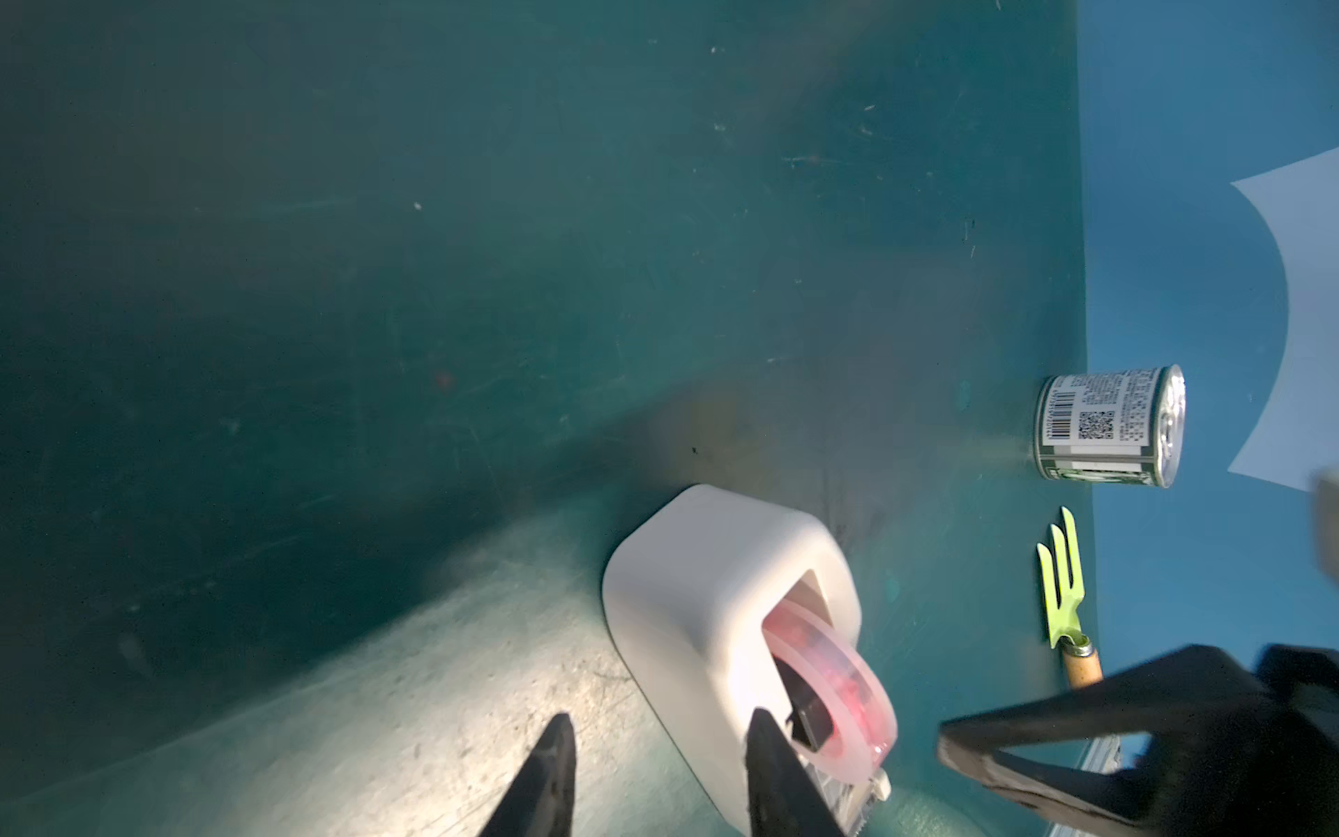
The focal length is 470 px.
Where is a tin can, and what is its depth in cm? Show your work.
Position in the image: (1109, 434)
Edges: (1105, 482), (1113, 373)
Size in the image = √((1113 - 1105)² + (482 - 373)²) = 109 px
Actual size ≈ 6.8 cm
Distance = focal length × actual size / size in the image = 470 × 6.8 / 109 = 29.3 cm
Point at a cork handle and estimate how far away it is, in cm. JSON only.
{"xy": [1081, 667], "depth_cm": 38.0}
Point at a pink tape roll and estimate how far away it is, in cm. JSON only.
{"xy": [834, 672], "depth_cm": 11.1}
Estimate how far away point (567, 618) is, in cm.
13.5
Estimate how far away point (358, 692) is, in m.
0.107
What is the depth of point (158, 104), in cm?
8.4
